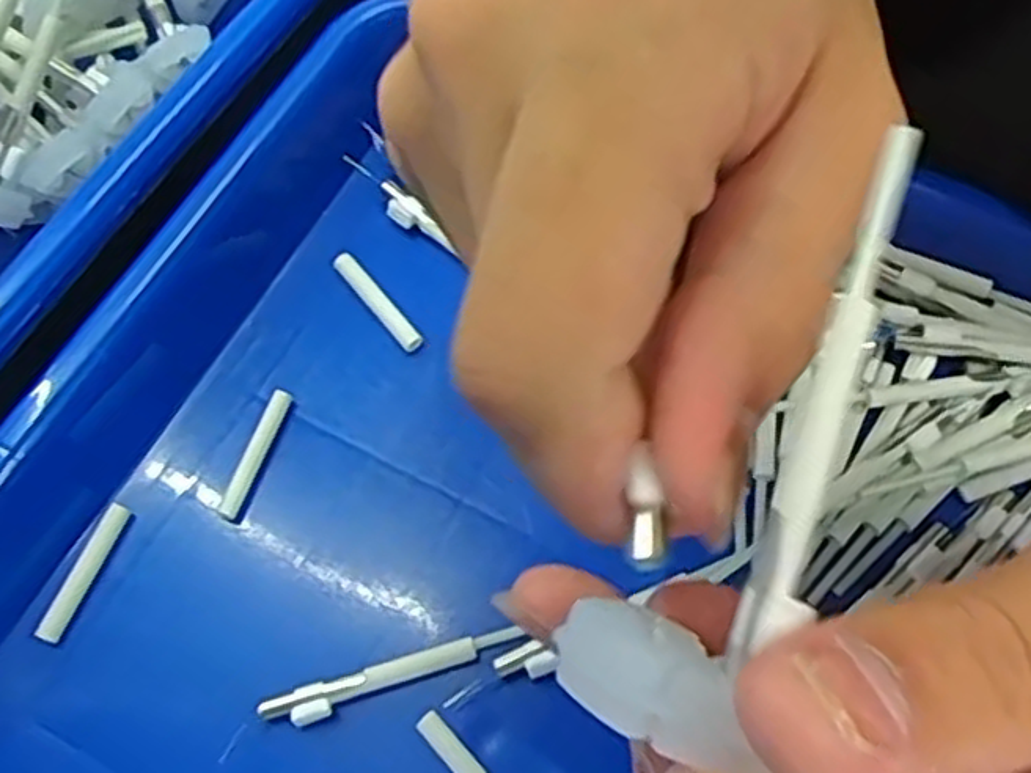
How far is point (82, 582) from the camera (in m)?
0.227
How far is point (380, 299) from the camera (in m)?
0.255
